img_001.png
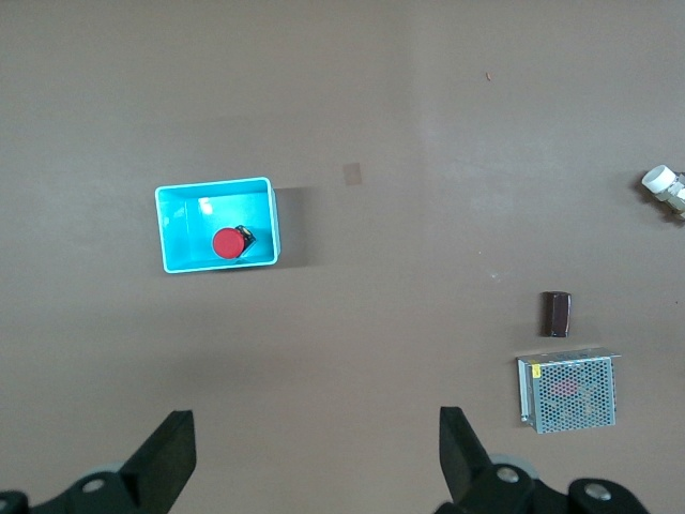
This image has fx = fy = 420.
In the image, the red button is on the left.
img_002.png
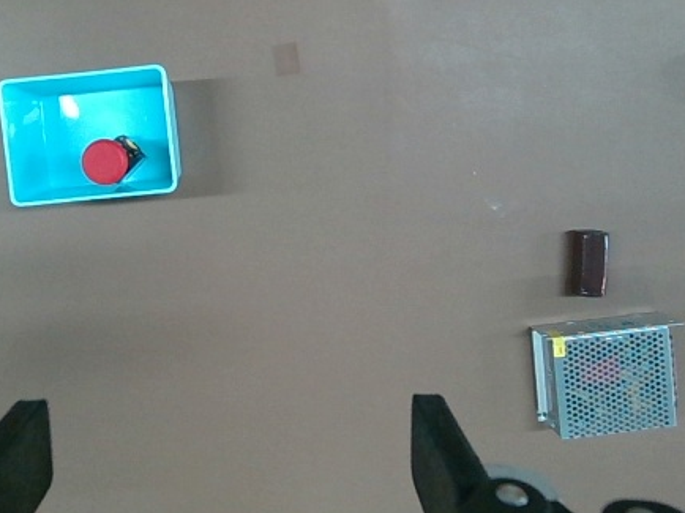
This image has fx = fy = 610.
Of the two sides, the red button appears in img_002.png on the left.
